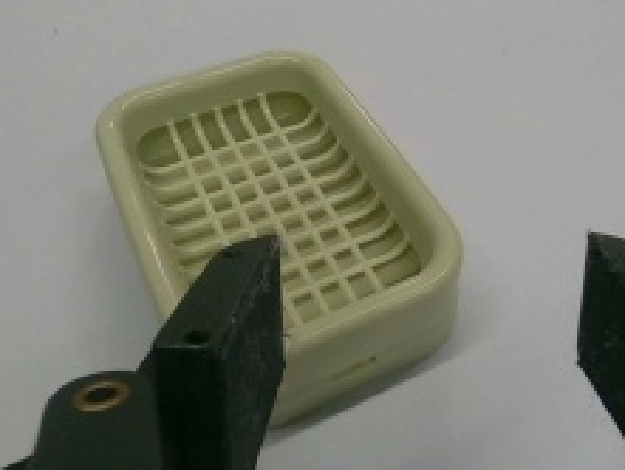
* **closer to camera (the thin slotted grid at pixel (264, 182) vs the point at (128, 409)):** The point at (128, 409)
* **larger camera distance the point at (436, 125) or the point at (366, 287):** The point at (436, 125)
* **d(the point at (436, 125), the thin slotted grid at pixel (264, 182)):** 8.2 cm
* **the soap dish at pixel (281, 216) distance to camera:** 19.9 cm
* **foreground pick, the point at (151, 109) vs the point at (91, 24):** The point at (151, 109)
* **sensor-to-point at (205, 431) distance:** 7.4 cm
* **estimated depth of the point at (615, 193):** 22.0 cm
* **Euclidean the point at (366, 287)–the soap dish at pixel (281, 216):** 3.7 cm
